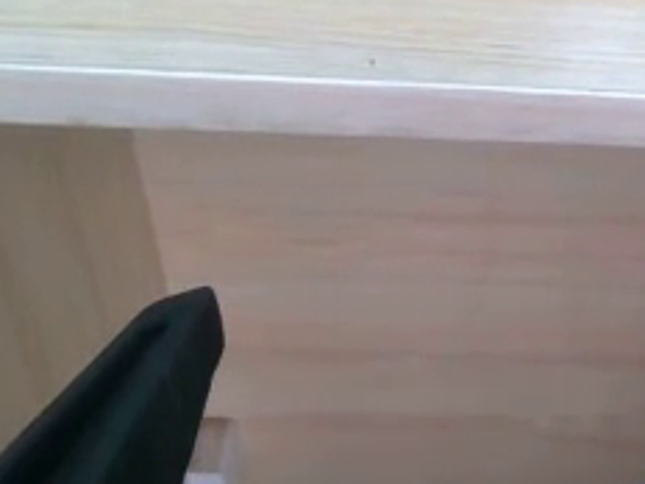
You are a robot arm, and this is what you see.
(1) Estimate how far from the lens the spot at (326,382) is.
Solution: 101.3 centimetres
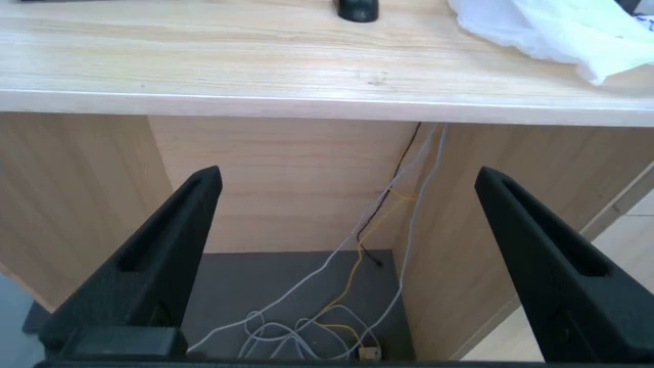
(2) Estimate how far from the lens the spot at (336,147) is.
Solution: 87.4 centimetres
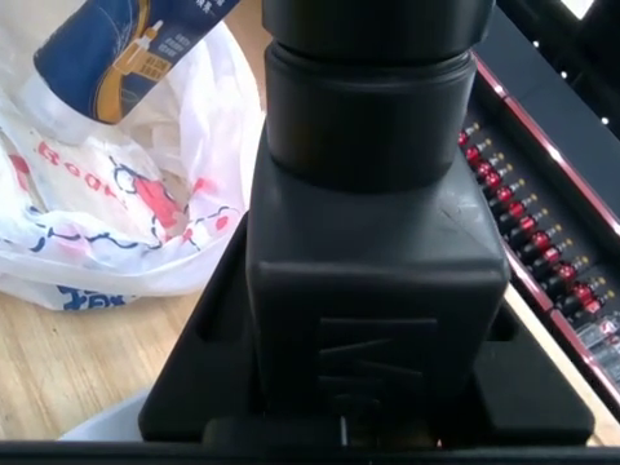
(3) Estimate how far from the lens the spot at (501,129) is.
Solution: 171.4 centimetres
